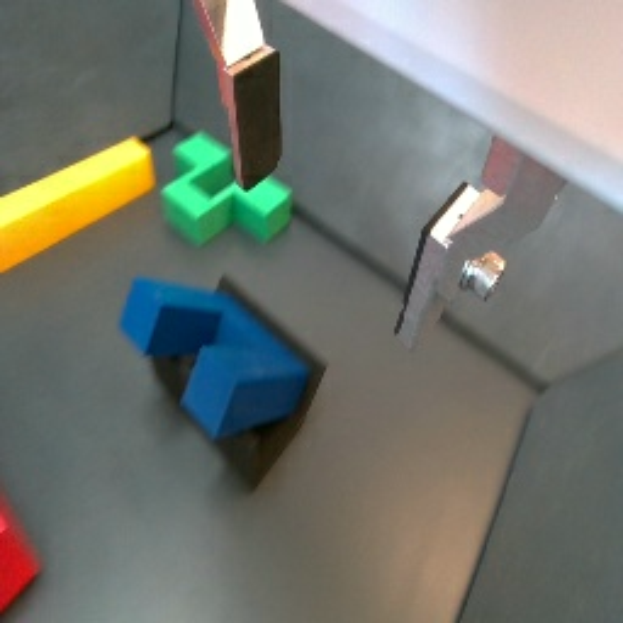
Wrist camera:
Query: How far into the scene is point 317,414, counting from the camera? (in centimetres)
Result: roughly 32.4 cm
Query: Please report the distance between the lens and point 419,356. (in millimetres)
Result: roughly 369 mm
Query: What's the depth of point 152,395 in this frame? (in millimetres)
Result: roughly 320 mm
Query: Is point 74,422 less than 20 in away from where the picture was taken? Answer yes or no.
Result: yes
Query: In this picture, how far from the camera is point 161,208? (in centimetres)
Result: roughly 46.3 cm
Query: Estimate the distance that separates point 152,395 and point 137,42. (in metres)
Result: roughly 0.419 m
